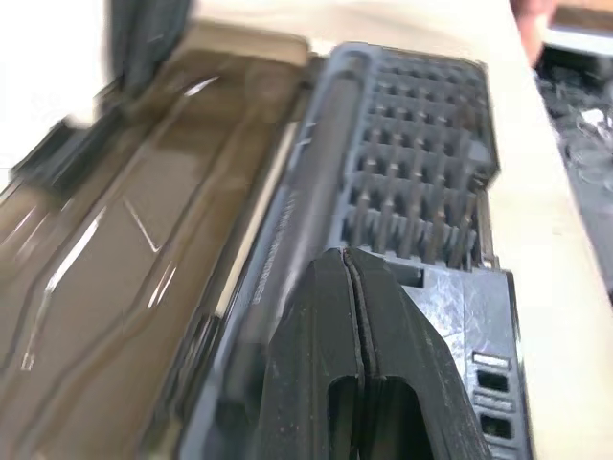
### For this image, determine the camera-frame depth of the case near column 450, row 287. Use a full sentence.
The case near column 450, row 287 is at a depth of 4.6 inches.

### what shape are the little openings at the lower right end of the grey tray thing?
small rectangles

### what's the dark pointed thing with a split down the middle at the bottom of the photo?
it's the gripper's closed fingers.

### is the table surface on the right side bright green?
no, it's a pale cream or light wood colour.

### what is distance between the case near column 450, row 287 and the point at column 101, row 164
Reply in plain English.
Straight-line distance, the case near column 450, row 287 to the point at column 101, row 164: 5.6 inches.

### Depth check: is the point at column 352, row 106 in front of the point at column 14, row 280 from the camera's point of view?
No

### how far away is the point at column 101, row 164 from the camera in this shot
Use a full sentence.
The point at column 101, row 164 is at a depth of 6.1 inches.

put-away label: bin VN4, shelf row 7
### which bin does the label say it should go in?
it should go in bin VN4.

